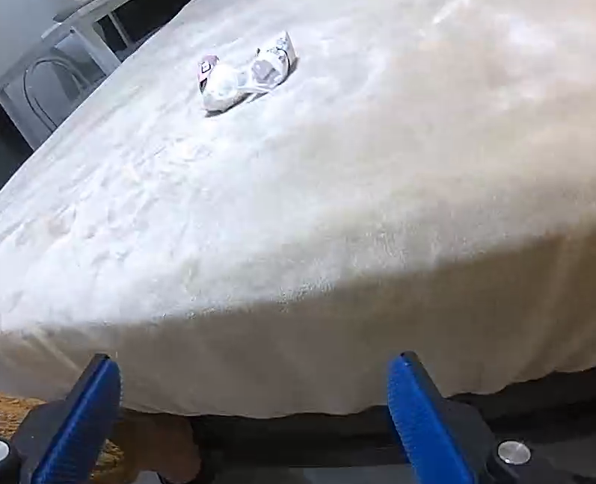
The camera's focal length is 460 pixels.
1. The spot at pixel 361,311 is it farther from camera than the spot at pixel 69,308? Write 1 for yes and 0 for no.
0
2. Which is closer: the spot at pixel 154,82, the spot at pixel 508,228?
the spot at pixel 508,228
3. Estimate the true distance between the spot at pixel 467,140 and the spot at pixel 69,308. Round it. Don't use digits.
thirty-five centimetres
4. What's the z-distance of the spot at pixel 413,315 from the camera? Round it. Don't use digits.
twenty-eight centimetres
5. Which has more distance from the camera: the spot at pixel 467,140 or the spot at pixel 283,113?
the spot at pixel 283,113
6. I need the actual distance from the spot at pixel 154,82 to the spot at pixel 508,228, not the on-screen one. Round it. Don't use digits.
sixty-five centimetres
